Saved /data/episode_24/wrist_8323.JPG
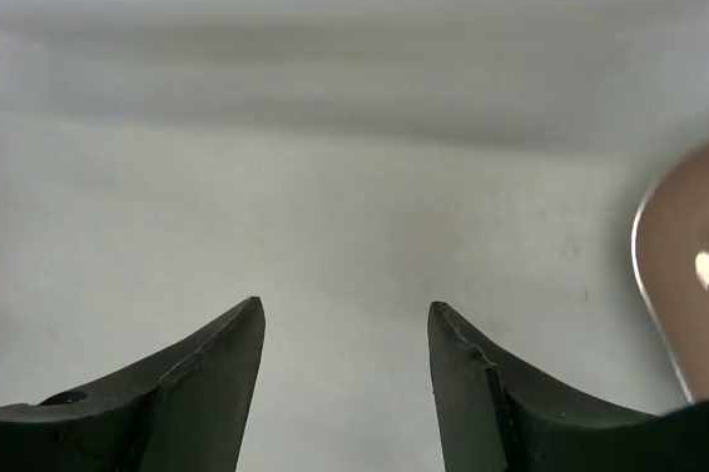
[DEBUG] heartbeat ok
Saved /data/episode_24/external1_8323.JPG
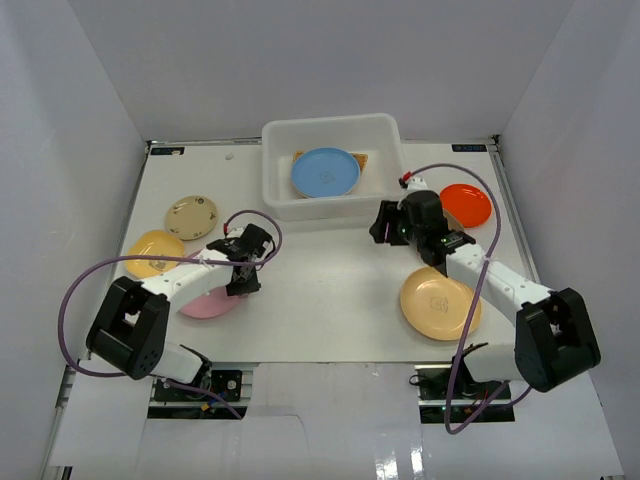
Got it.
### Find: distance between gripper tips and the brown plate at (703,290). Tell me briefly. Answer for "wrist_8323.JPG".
Measured from the fingertips, the brown plate at (703,290) is 6.7 inches away.

